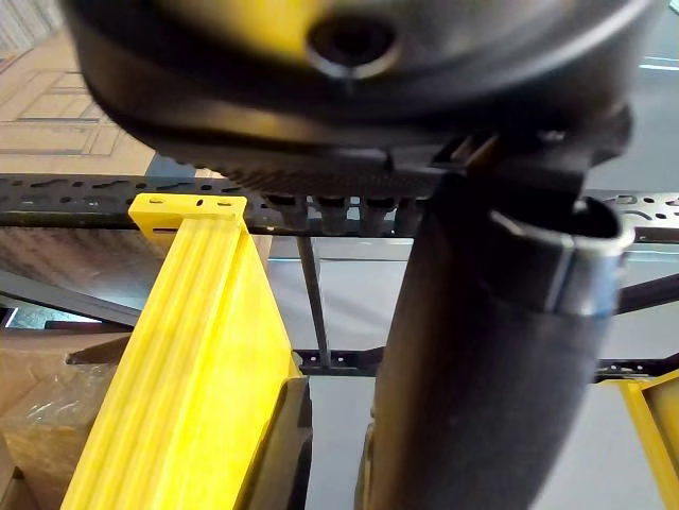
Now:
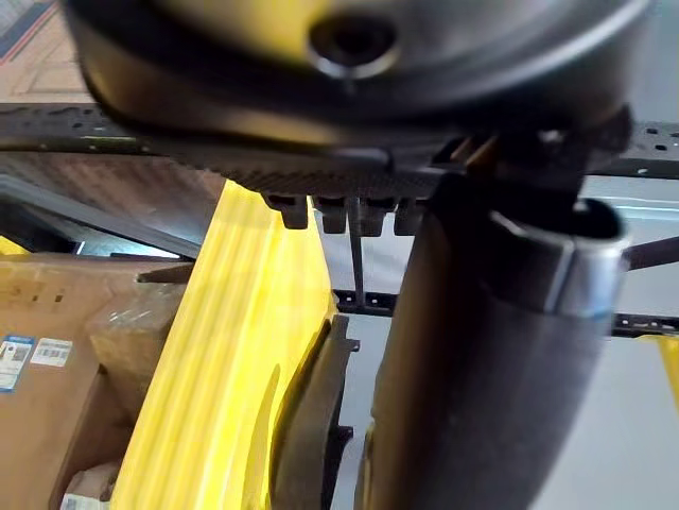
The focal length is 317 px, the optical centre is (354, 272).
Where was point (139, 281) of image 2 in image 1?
[69, 362]
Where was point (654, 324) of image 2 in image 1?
[613, 368]
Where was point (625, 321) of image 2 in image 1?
hidden
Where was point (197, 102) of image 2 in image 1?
on the gripper
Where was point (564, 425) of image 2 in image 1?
on the gripper
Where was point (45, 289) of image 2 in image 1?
out of view
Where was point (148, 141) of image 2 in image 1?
on the gripper
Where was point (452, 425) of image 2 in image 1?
on the gripper
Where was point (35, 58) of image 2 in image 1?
out of view
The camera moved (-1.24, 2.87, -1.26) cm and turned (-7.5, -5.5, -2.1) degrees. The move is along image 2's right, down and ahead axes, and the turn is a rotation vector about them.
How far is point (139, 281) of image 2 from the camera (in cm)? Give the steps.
Match in image 1: (69, 362)
Lens distortion: small
Without the rotation = (69, 362) rotated by (7.5, 5.5, 2.1) degrees = (124, 305)
Shift in y = 305 - 281 = 24 px
Pixels from centre = 305 - 272 = 33 px
Depth = (focal length * move down - pixels from centre * move ahead) / shift = (317 * 2.87 - 33 * (-1.26)) / 24 = (909.79 - (-41.58)) / 24 = 951.37 / 24 = 39.6 cm
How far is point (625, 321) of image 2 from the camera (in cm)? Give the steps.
Match in image 1: hidden, so can't triangulate
Depth ≈ 62.9 cm
